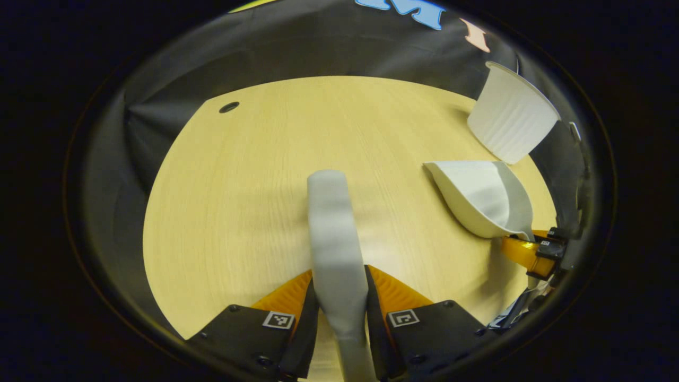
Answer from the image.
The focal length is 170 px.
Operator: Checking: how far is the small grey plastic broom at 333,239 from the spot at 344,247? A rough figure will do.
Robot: about 11 mm
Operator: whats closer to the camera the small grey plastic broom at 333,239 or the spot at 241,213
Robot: the small grey plastic broom at 333,239
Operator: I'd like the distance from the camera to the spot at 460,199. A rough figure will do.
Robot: about 178 mm
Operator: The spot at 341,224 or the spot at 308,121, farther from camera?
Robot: the spot at 308,121
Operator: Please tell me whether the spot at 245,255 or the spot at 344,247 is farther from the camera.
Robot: the spot at 245,255
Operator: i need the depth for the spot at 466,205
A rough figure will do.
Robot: about 171 mm
